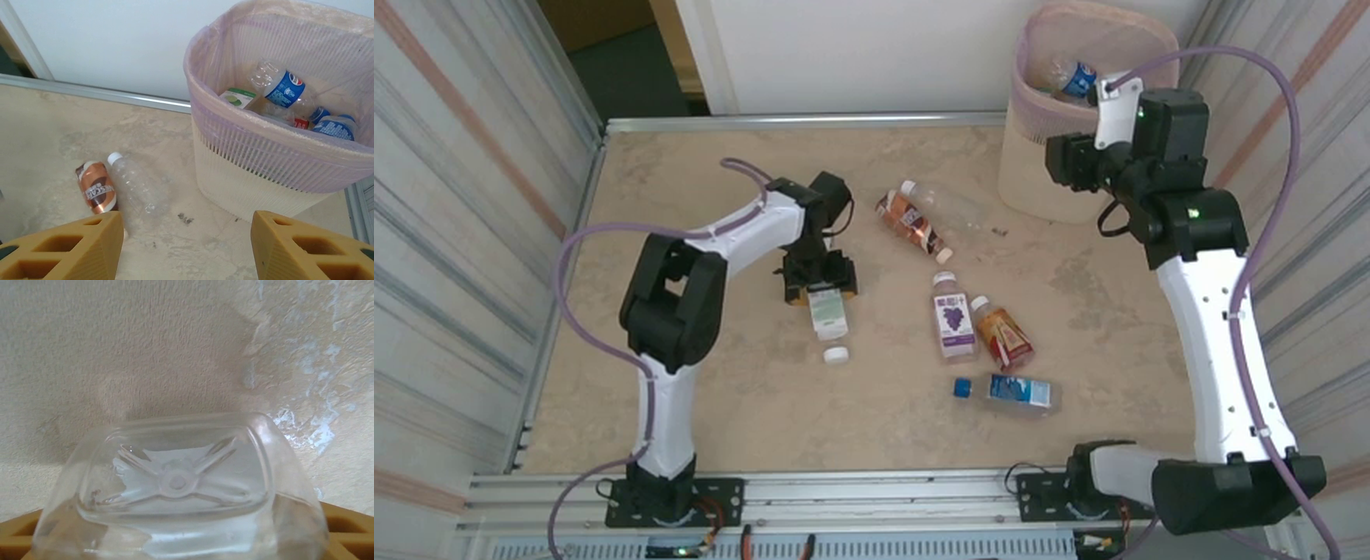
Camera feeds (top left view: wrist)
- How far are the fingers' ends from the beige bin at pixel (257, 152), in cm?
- 15.9cm
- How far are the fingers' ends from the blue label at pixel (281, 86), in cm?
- 34.6cm
